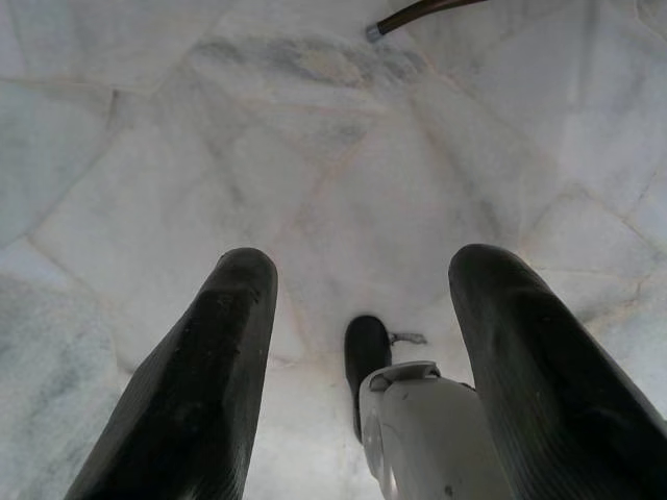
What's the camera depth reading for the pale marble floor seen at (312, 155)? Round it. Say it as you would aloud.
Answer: Sixty-eight centimetres.
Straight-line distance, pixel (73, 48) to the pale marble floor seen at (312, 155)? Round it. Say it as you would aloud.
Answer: Forty-three centimetres.
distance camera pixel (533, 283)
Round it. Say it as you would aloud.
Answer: Eight centimetres.
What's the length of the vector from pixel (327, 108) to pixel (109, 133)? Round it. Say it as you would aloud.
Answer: Thirty-five centimetres.
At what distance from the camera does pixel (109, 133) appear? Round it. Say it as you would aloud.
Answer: Sixty-eight centimetres.
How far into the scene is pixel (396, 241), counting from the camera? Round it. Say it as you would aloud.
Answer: Sixty-seven centimetres.
